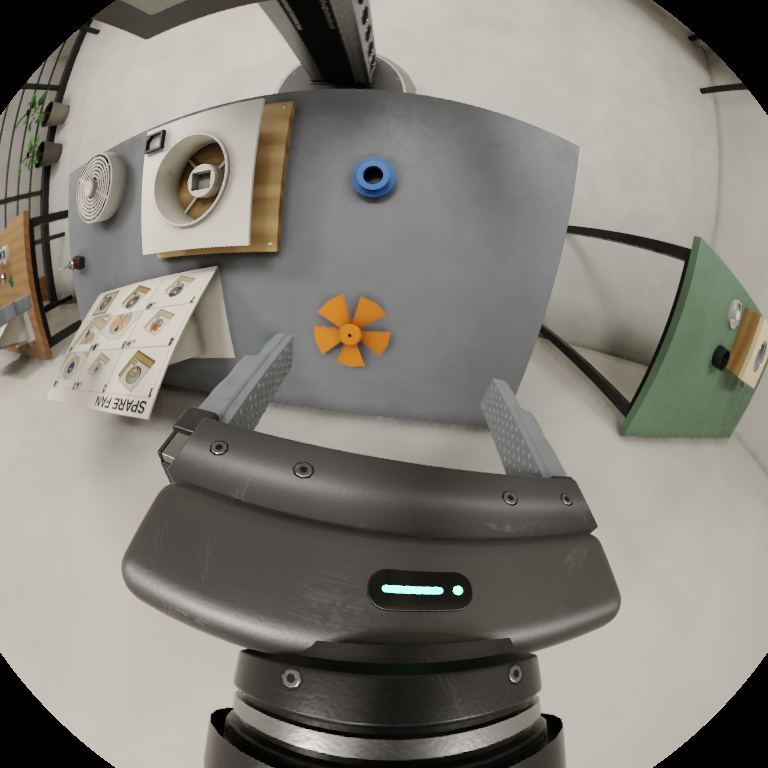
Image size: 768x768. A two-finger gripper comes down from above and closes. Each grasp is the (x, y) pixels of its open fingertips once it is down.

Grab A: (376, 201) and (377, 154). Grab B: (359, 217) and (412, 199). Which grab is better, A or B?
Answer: A

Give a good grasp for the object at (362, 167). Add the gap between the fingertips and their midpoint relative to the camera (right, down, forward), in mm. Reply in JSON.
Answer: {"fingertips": [[347, 187], [401, 169]], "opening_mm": 88, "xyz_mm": [-15, -316, 352]}

